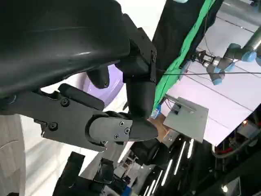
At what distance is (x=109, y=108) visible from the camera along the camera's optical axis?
1.903 feet

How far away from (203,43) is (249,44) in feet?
3.48

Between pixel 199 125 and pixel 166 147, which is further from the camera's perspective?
pixel 166 147

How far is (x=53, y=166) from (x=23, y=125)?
0.21 meters

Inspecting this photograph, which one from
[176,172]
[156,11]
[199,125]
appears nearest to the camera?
[156,11]

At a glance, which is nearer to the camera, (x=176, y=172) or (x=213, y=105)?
(x=213, y=105)

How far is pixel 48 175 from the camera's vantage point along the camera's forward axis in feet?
1.33

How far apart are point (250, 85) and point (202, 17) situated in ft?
5.04

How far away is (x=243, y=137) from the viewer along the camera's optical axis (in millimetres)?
4236

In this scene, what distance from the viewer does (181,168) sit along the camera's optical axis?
5672mm

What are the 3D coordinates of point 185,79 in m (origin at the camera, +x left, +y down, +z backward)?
(-0.741, -0.269, -2.245)

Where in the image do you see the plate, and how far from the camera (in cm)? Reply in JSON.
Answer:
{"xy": [116, 79], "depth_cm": 46.7}

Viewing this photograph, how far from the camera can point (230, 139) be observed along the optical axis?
4526 millimetres

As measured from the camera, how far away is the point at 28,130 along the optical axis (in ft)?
0.84

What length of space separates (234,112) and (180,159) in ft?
13.51

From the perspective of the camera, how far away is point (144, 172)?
6193 mm

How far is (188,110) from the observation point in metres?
1.59

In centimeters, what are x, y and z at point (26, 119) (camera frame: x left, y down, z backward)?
(16.1, 3.3, -24.3)
